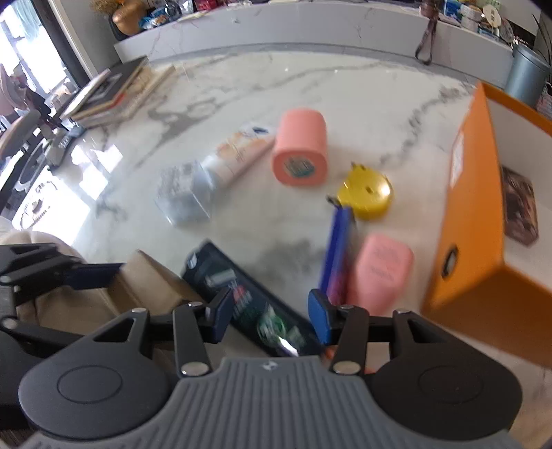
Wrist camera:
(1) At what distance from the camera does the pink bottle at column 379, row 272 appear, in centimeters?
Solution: 17.2cm
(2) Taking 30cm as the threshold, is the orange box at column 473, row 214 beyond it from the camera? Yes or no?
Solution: No
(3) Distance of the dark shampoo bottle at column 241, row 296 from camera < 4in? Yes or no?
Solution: No
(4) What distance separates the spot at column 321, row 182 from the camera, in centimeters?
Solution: 25.8cm
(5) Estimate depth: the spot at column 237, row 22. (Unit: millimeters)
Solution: 1319mm
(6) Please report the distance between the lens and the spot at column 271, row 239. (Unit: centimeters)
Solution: 24.7cm
